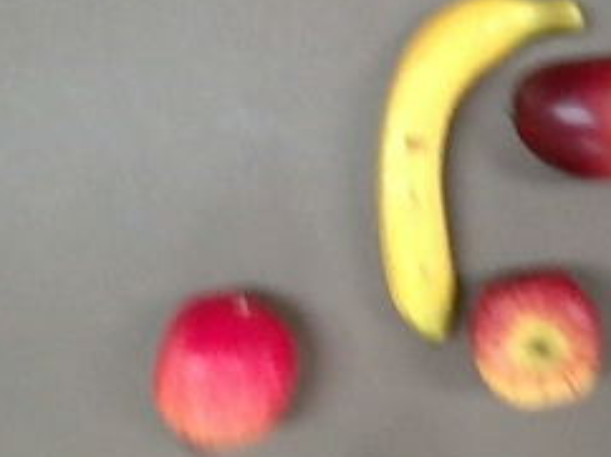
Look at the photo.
Is the small red apple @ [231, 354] slimmer than 9 cm? Yes or no?
Yes.
To get to the small red apple in this view, which way must the banana slide, left or right?
Left.
On screen, must the small red apple move down or up to reach the banana?
Up.
